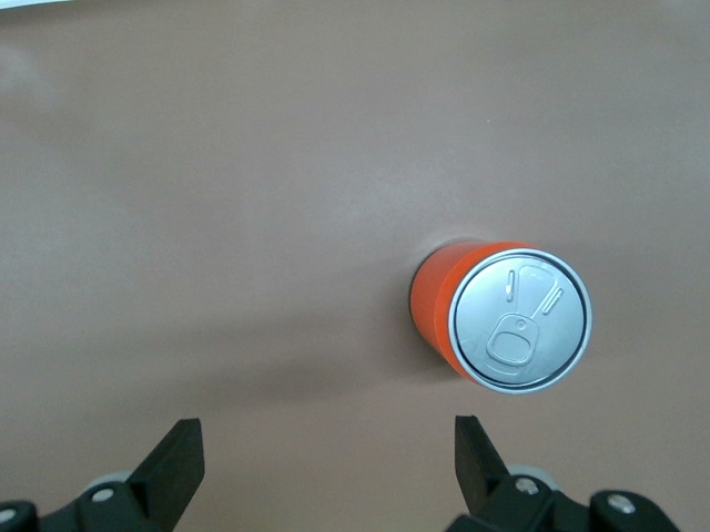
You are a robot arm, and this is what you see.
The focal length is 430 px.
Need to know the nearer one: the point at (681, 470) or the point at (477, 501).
The point at (477, 501).
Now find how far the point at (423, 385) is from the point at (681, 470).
45.7 cm.
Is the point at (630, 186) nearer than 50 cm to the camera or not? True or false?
False.
